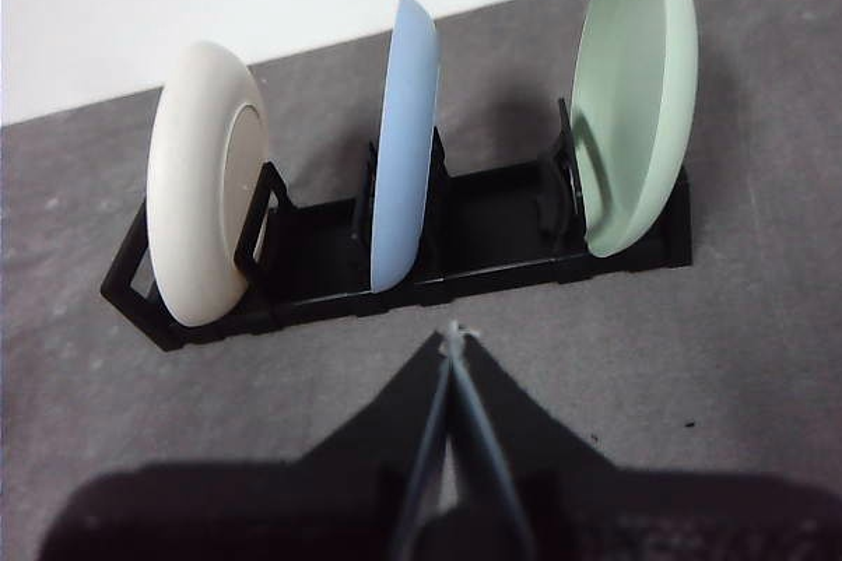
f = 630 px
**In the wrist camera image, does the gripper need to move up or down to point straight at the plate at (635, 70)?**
up

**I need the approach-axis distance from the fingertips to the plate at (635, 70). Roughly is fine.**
31 centimeters

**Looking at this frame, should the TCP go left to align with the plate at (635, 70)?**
no

